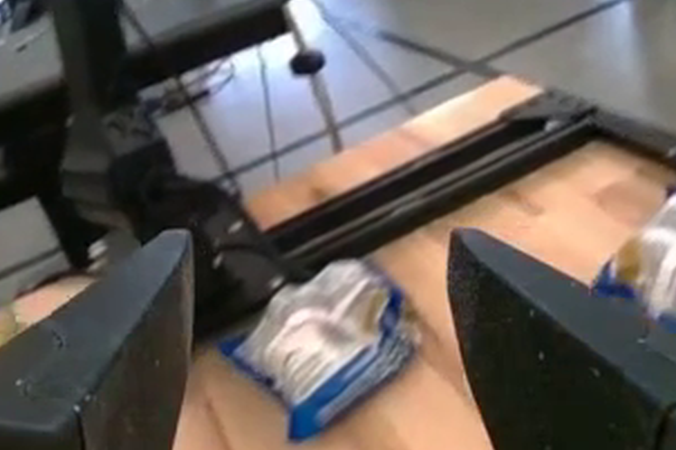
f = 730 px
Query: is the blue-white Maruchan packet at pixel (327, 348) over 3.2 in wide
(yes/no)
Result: yes
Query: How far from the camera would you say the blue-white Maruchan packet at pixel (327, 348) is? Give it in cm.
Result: 45.5
